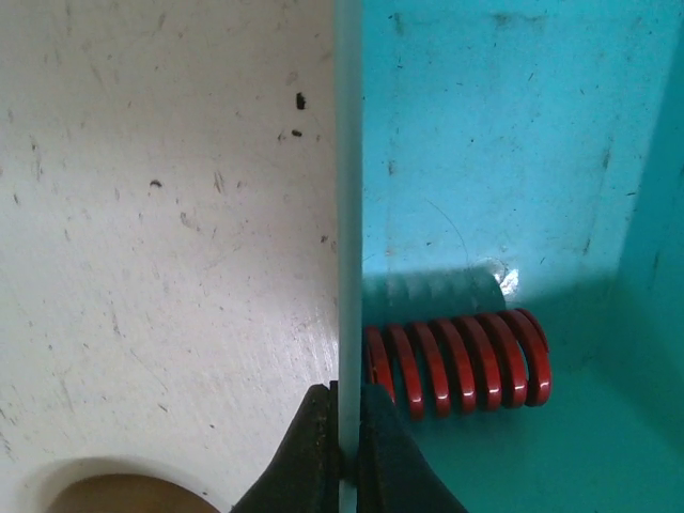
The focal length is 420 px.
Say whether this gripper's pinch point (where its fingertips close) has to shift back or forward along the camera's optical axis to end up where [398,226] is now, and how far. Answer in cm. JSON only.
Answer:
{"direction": "forward", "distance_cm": 3.4}

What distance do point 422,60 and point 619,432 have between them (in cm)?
13.0

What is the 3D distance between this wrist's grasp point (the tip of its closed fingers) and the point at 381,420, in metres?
0.02

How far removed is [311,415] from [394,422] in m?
0.01

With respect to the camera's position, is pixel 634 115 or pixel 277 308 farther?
pixel 277 308

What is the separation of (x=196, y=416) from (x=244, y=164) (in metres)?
0.11

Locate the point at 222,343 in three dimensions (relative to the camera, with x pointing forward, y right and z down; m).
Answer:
(0.163, -0.050, 0.032)

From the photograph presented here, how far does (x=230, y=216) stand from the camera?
14.2cm

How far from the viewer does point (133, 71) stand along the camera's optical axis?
0.13m

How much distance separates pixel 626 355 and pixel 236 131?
0.15 meters

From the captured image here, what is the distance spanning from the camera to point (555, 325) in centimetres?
14.6

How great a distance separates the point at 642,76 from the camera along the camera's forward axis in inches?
4.68

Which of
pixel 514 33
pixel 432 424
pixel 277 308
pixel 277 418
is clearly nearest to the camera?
pixel 514 33

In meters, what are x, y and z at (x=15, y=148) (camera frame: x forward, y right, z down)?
(0.137, -0.111, -0.038)

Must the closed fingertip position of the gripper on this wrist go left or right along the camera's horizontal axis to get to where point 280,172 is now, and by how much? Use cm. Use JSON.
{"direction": "left", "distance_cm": 2.3}

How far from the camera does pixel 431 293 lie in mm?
138

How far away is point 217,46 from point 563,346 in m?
0.15

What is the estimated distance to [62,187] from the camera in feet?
0.46

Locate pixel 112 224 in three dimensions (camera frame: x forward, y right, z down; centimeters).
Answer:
(14.6, -8.3, -1.3)

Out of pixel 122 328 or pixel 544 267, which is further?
pixel 122 328

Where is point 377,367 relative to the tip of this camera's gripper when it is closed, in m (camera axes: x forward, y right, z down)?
(0.026, 0.008, -0.003)

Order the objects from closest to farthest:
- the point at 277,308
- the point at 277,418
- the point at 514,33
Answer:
the point at 514,33
the point at 277,308
the point at 277,418

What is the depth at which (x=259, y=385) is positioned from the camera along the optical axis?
17.0 cm

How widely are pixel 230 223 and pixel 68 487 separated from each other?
0.535 ft

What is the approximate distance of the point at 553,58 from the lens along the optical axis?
0.378ft

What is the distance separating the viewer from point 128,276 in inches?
6.04

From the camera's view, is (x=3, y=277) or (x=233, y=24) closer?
(x=233, y=24)
